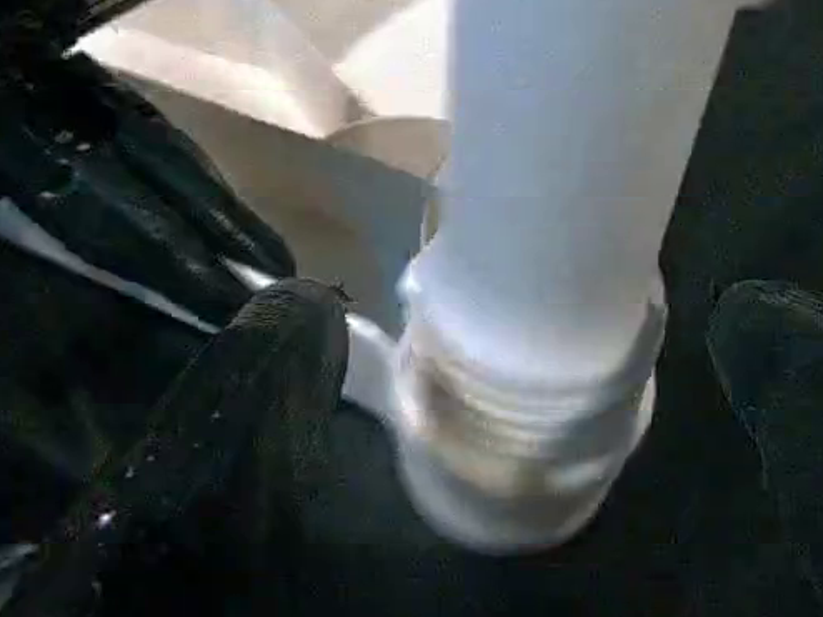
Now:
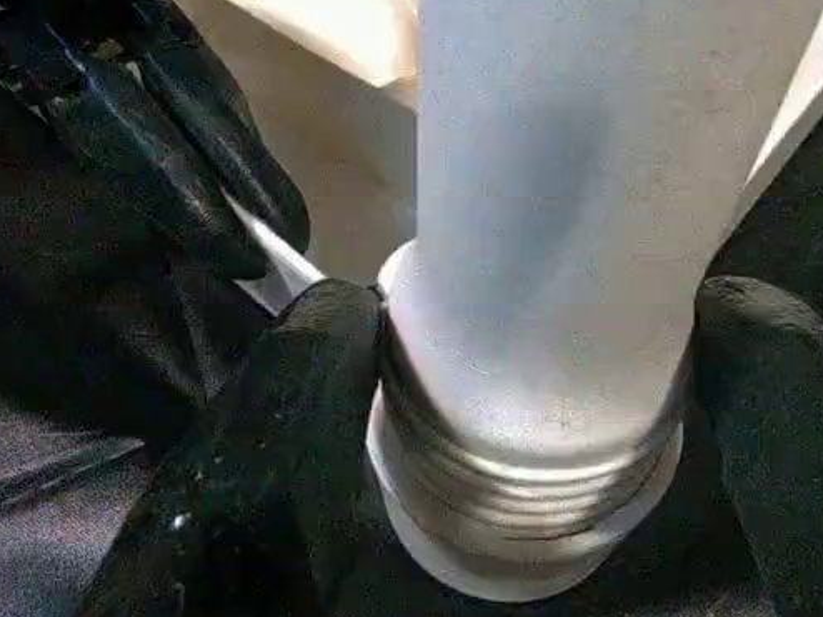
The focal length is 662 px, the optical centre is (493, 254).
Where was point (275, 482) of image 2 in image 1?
on the gripper
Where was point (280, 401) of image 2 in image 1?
on the gripper
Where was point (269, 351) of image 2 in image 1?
on the gripper
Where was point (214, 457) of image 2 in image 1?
on the gripper
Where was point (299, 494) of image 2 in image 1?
on the gripper
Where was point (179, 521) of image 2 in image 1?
on the gripper
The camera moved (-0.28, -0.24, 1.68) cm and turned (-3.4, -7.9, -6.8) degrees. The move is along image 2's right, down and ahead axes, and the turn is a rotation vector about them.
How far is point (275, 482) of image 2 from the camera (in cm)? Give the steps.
Match in image 1: it moves with the camera, so can't triangulate
Depth by eye ≈ 6.3 cm
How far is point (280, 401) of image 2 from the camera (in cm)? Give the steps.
Match in image 1: it moves with the camera, so can't triangulate
Depth by eye ≈ 7.1 cm
